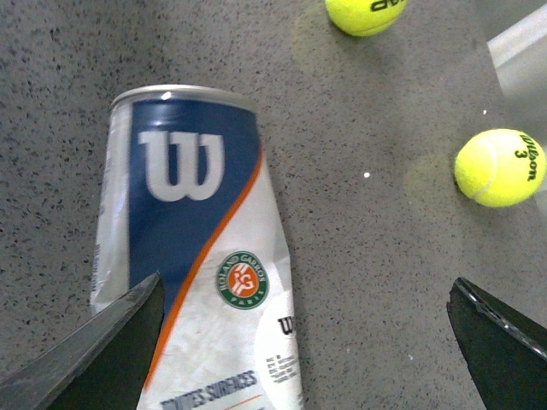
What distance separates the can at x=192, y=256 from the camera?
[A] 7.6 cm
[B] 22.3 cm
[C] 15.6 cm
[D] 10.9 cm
[C] 15.6 cm

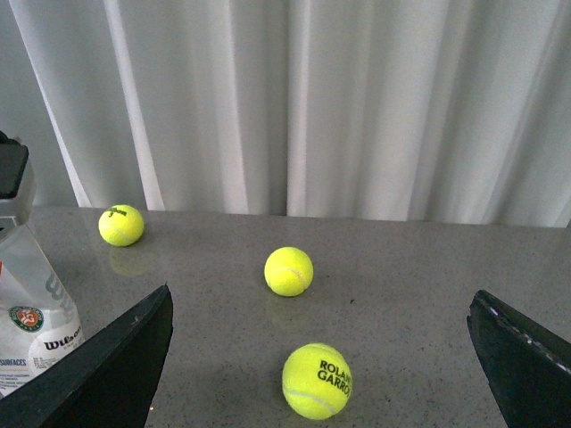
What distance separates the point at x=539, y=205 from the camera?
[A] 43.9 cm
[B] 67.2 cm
[B] 67.2 cm

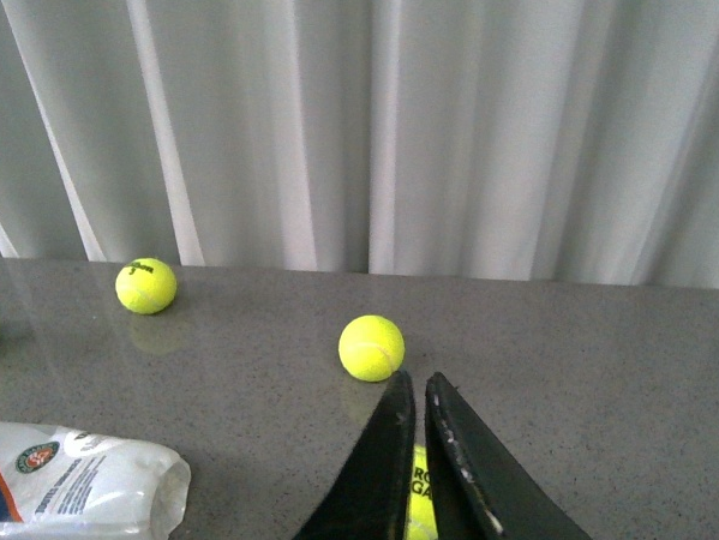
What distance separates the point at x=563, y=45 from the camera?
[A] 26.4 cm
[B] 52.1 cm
[B] 52.1 cm

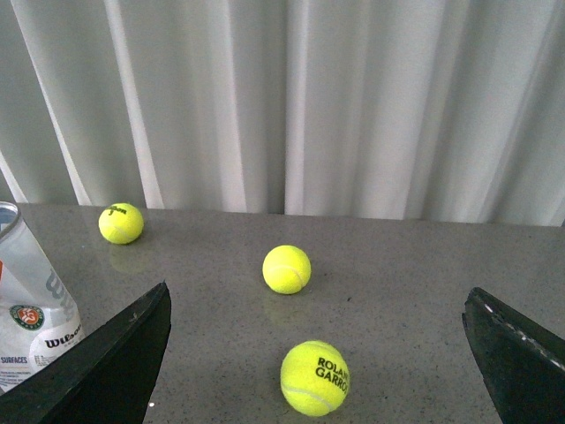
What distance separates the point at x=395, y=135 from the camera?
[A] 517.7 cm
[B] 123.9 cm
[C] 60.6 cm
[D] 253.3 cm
[C] 60.6 cm

